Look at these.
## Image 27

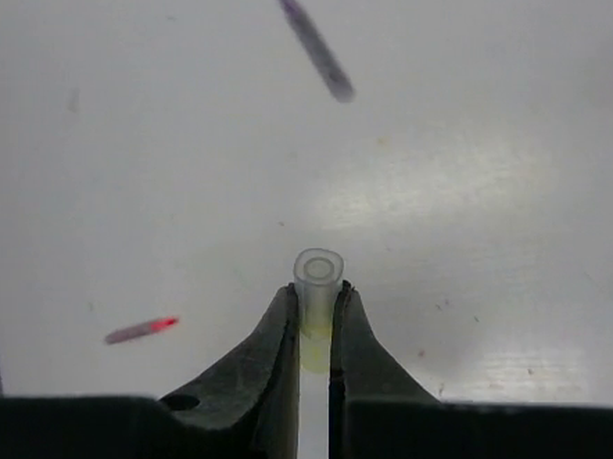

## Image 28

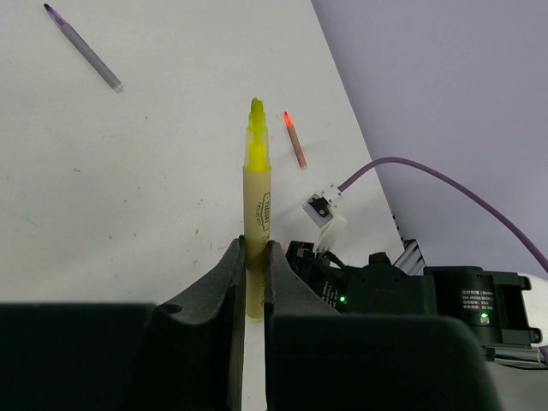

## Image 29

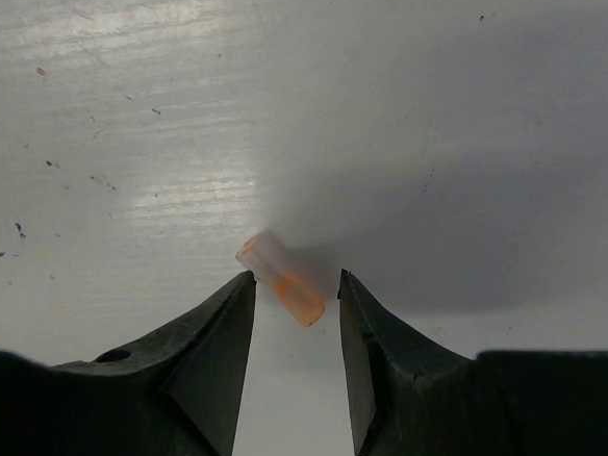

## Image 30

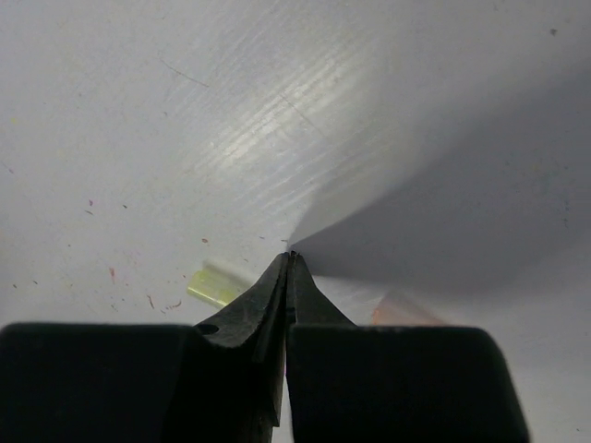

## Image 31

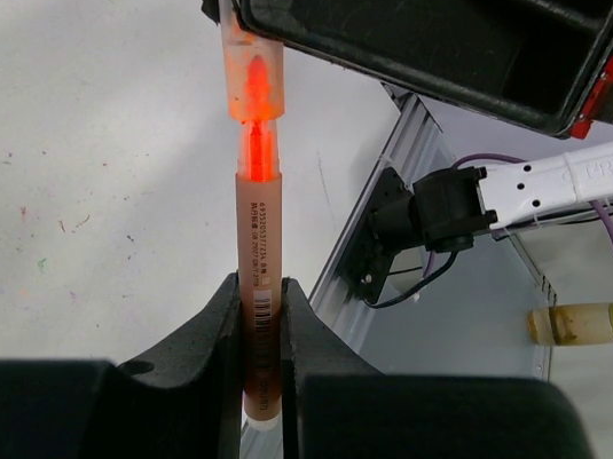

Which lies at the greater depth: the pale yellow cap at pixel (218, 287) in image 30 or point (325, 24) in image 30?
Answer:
The pale yellow cap at pixel (218, 287) in image 30.
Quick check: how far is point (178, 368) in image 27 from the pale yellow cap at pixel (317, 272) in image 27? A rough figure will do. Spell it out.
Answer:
Forty-two centimetres.
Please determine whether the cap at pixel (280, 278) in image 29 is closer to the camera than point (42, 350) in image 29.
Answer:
Yes.
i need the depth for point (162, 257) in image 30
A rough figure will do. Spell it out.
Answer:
Eighteen centimetres.
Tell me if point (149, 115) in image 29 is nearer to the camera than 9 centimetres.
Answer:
No.
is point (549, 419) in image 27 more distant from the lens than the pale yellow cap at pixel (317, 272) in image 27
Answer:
No.
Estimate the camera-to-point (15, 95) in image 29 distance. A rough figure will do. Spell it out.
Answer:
Fourteen centimetres.
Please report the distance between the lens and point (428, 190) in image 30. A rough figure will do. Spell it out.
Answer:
Twelve centimetres.
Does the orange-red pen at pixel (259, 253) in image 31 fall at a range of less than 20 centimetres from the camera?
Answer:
Yes.
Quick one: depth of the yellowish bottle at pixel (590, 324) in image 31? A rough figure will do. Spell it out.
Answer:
Seventy-nine centimetres.
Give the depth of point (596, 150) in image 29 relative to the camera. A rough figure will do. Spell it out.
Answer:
Thirteen centimetres.
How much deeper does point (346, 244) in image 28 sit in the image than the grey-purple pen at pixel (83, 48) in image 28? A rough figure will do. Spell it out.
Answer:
Twenty-seven centimetres.
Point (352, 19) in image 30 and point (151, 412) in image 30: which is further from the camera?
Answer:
Point (352, 19) in image 30.
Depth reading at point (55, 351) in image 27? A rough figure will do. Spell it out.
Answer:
Sixty-four centimetres.
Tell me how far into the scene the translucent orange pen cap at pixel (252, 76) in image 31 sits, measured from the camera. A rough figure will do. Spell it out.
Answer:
Nine centimetres.
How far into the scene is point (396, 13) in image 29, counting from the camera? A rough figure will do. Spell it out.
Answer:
Twelve centimetres.
